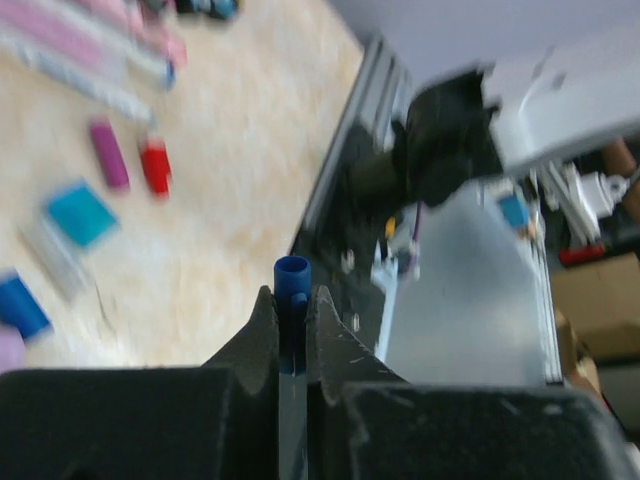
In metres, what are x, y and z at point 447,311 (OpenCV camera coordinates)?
(0.147, 0.083, 0.508)

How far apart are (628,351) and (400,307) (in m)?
3.638

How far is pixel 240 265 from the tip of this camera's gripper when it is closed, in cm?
16.2

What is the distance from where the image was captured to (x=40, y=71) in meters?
0.233

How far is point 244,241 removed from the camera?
313 millimetres

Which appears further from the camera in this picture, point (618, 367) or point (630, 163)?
point (618, 367)

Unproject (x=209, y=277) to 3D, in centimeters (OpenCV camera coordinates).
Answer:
(-7.3, 2.5, 28.0)

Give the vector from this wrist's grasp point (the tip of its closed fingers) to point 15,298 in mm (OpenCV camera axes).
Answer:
(-126, 6, 33)

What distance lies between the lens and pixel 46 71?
0.233m

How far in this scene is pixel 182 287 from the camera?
0.262 meters

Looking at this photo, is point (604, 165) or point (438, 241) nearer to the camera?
point (438, 241)

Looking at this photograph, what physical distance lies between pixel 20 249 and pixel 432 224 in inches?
17.82

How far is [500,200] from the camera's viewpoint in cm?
79.3

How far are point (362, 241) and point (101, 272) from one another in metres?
0.239

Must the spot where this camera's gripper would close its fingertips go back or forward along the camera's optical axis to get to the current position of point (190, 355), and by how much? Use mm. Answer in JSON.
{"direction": "forward", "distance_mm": 103}

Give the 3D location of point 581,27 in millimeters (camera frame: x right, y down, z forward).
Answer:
(334, -272, 565)

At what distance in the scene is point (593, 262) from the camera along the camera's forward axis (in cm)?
362.4

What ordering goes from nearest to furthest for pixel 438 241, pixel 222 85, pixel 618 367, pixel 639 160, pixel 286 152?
1. pixel 222 85
2. pixel 286 152
3. pixel 438 241
4. pixel 639 160
5. pixel 618 367

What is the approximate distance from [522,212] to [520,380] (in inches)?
32.58

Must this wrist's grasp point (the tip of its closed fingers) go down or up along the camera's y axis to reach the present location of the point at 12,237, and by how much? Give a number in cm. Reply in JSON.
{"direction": "up", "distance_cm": 2.1}

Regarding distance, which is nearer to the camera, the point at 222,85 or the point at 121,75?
the point at 121,75

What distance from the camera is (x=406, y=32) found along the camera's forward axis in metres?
0.617

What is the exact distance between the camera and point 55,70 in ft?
0.765

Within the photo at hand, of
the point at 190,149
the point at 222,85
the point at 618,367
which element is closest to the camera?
the point at 190,149

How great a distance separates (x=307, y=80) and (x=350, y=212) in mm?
153

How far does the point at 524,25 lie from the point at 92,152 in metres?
0.571

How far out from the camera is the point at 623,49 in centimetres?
28.6
